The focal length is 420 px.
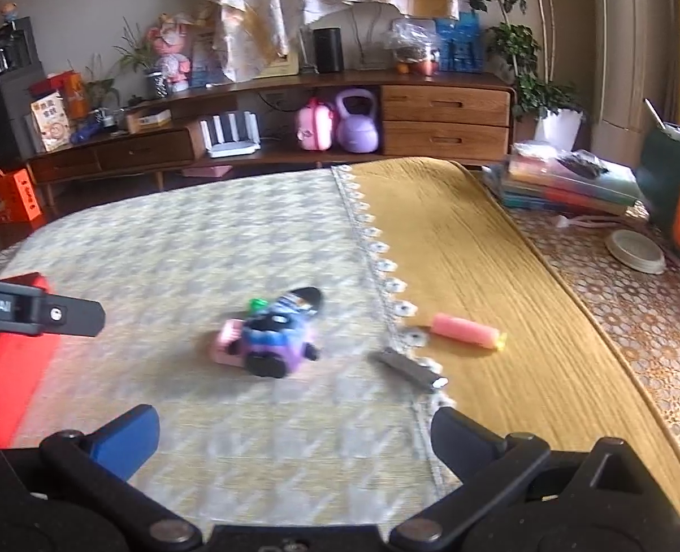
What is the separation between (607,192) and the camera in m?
0.463

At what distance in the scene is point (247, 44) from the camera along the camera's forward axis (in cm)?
167.0

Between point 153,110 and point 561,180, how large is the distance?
6.131 ft

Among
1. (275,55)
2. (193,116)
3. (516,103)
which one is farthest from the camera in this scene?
(193,116)

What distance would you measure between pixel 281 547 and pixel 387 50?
1.973 meters

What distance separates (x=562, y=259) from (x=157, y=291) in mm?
435

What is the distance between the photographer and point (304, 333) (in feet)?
0.934

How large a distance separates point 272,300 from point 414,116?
1.375m

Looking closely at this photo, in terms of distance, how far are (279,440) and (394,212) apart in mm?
335

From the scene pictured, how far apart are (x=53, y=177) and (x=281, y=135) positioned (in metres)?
1.327

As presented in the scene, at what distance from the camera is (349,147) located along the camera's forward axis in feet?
5.493

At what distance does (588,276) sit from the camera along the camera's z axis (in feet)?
1.282

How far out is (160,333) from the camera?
0.349 meters

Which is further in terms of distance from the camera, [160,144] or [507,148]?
[160,144]

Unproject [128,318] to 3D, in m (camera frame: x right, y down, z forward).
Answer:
(-0.205, 0.039, 0.371)

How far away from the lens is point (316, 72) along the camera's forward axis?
69.26 inches

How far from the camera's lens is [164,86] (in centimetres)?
176.2

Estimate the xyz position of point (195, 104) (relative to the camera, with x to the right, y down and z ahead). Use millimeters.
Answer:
(-653, -817, 1783)

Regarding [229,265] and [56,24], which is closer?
[229,265]

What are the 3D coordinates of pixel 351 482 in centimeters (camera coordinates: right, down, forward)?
(0.9, 12.0, 22.6)

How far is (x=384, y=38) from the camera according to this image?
1.549m

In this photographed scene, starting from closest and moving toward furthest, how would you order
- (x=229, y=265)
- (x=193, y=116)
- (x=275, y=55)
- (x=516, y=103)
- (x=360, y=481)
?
(x=360, y=481) → (x=229, y=265) → (x=516, y=103) → (x=275, y=55) → (x=193, y=116)

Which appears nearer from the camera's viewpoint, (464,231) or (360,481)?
(360,481)
